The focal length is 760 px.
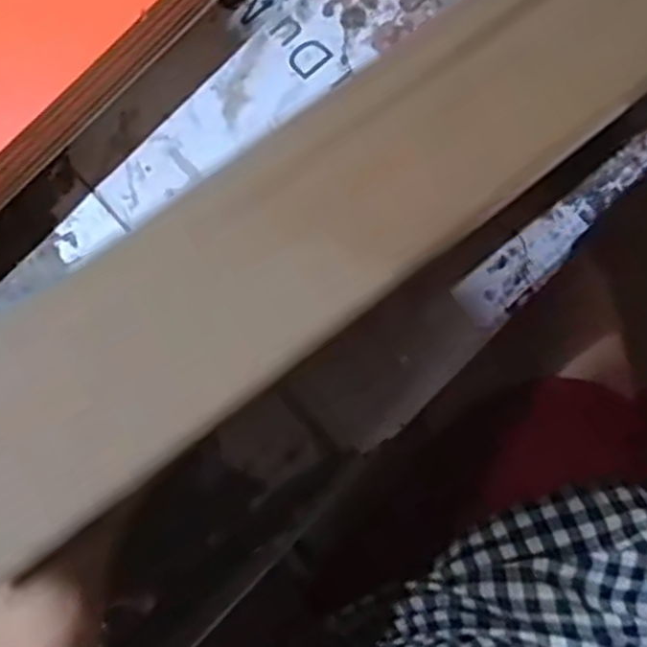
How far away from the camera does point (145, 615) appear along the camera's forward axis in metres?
0.386

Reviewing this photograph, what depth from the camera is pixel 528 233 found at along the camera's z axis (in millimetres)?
434

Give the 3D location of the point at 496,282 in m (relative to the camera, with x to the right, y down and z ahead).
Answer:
(0.096, -0.025, 0.426)

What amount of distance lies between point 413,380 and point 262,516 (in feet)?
0.346

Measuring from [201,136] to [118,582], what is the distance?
25.2 cm

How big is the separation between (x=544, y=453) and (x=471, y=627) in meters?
0.206

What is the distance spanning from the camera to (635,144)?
1.473ft

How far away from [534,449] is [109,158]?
1.298 ft

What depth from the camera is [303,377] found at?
407mm

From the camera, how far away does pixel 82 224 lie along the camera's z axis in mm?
441

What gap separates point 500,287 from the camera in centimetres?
42.5

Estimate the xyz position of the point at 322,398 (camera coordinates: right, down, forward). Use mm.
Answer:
(-1, 38, 407)

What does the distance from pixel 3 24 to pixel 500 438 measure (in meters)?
0.476

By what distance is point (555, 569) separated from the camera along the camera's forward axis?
44.6 centimetres

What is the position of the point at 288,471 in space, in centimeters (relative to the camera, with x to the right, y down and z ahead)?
(-1.9, 7.4, 40.5)

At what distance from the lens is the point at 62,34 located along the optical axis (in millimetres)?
434

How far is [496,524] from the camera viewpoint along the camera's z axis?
47.8 cm
